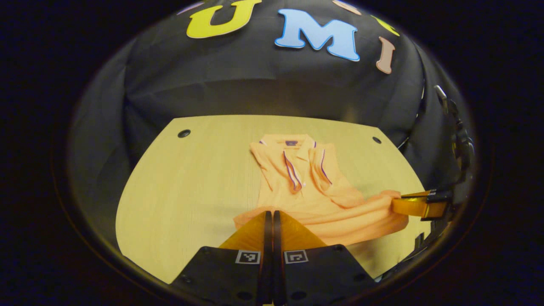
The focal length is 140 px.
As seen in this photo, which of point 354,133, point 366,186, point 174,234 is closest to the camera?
point 174,234

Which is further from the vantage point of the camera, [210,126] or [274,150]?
[210,126]

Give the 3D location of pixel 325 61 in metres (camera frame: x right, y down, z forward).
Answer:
(0.239, -0.473, 0.425)

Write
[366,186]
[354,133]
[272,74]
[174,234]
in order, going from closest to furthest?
[174,234] → [366,186] → [272,74] → [354,133]

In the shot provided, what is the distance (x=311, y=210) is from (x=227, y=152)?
30.7 centimetres

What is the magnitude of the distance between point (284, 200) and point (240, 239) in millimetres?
211

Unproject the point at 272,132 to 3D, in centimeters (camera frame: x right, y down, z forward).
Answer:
(0.3, -10.4, 51.6)

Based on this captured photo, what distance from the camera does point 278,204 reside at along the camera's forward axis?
282 millimetres

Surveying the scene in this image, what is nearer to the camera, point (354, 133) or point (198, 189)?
point (198, 189)

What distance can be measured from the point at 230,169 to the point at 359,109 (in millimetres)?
716

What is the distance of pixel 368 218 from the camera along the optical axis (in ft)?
0.568

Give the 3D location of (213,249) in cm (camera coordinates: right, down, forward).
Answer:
(-3.9, 7.1, 6.4)

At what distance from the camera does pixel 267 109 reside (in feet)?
1.994

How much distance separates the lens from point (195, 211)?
0.255m

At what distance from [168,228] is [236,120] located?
1.736 feet

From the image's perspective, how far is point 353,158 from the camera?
423 mm

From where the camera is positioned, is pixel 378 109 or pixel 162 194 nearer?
pixel 162 194

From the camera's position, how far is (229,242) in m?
0.082

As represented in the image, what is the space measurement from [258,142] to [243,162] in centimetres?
11.2

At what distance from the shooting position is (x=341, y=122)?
0.629 m

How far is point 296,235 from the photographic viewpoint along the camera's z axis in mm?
95

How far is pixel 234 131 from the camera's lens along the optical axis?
1.659ft

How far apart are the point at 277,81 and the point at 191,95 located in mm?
418
